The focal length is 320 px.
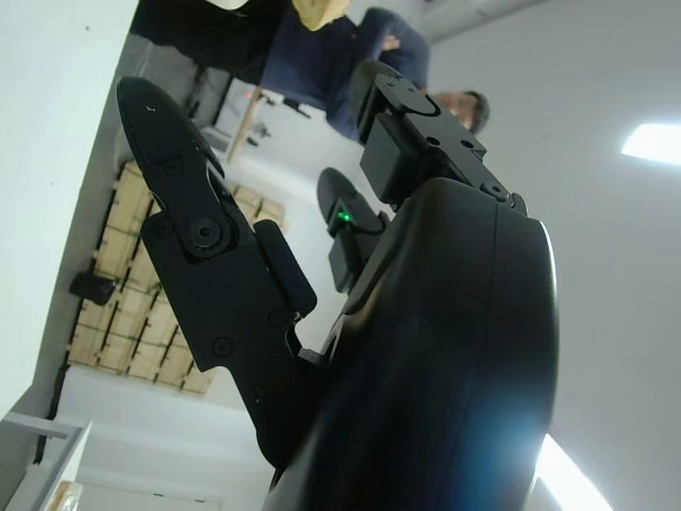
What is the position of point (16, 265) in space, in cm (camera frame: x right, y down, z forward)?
(-35.1, 1.5, 35.0)

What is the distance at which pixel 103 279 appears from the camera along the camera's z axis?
3131 mm

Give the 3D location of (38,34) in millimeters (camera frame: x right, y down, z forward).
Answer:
(-240, -178, 252)

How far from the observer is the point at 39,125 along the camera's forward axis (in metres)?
0.302

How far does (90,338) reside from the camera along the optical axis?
3322 mm

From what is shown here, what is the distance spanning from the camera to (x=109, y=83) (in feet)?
1.332

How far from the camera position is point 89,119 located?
15.53 inches

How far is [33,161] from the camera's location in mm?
313

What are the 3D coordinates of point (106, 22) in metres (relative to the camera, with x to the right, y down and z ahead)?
(-0.248, -0.253, 0.346)

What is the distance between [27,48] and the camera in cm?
24.6

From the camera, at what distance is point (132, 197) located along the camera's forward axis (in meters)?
3.001

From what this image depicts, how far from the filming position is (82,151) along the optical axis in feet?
1.328
